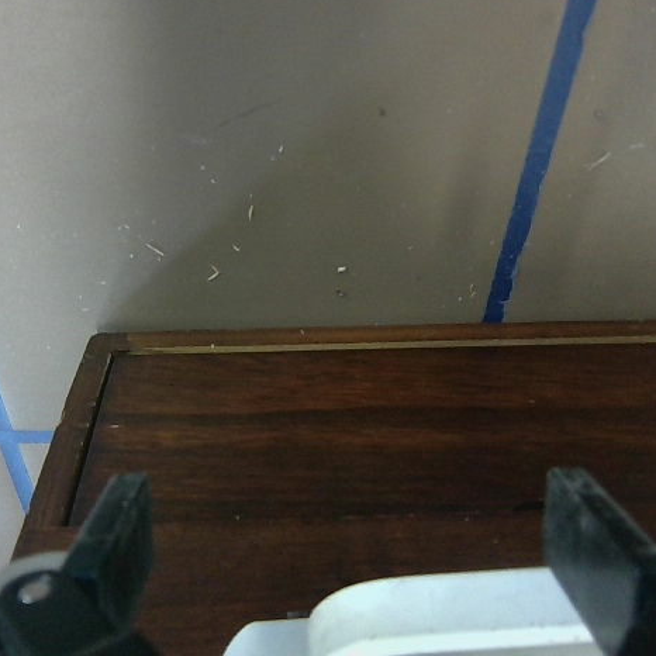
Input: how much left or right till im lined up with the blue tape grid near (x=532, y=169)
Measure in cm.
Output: right 7.7 centimetres
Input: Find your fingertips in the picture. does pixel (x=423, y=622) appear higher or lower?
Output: lower
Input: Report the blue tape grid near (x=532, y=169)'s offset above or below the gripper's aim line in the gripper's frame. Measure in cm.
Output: up 7.4 centimetres
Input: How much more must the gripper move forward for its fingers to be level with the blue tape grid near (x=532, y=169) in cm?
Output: 11.5 centimetres
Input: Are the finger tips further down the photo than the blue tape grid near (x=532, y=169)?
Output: yes
